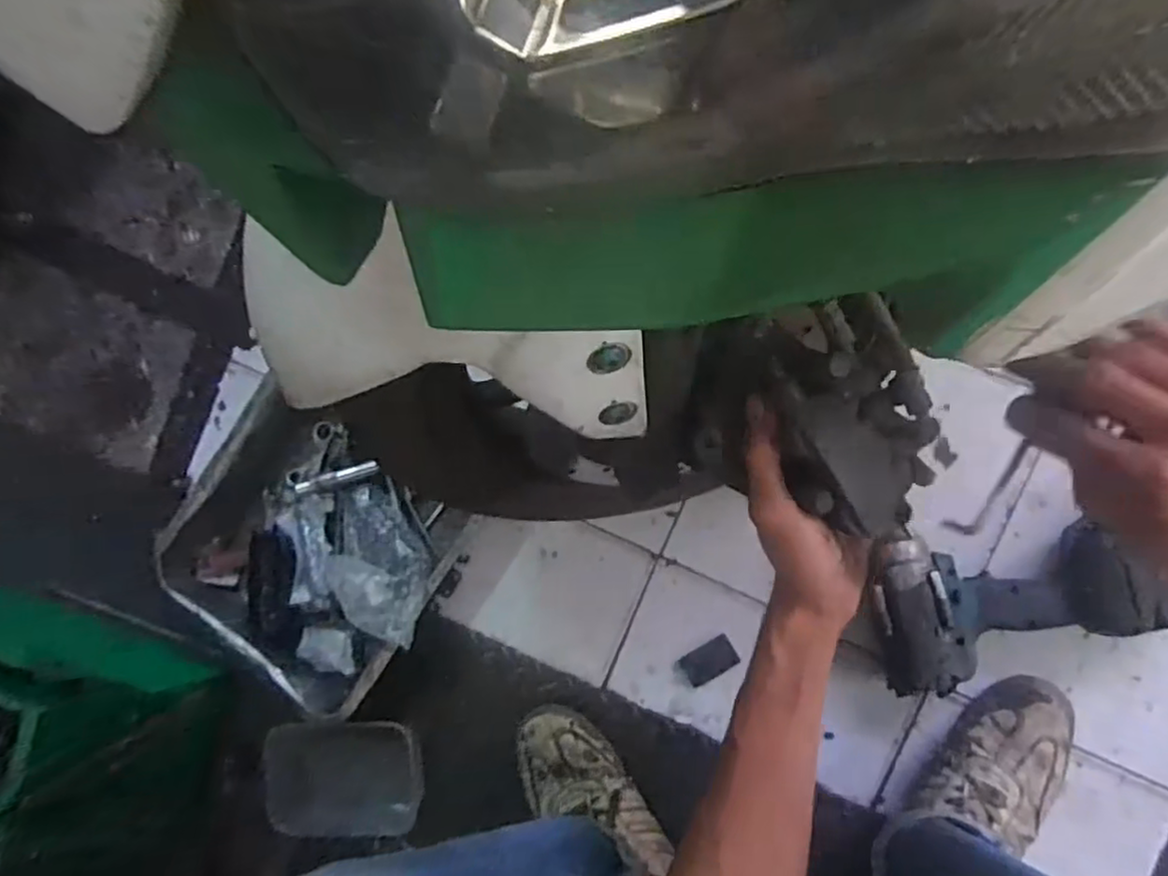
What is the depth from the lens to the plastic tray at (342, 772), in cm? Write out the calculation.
Edges: (261, 779), (424, 780)
True size parallel to the image plane ≈ 17.6 cm
Apparent size = √((424 − 261)² + (780 − 779)²) = 163 px
Focal length ≈ 680 px
Depth = focal length × true size / apparent size = 680 × 17.6 / 163 = 73.4 cm
